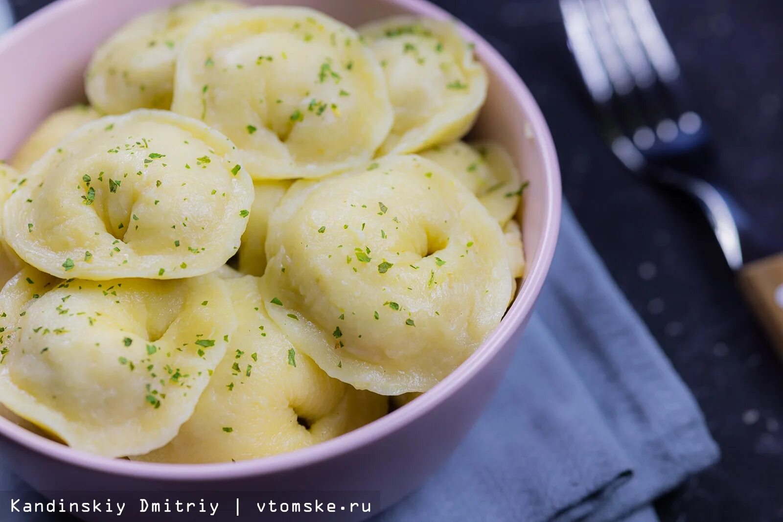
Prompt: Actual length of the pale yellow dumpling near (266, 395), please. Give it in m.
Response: approximately 0.046m

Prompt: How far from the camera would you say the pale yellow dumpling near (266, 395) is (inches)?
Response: approximately 7.8in

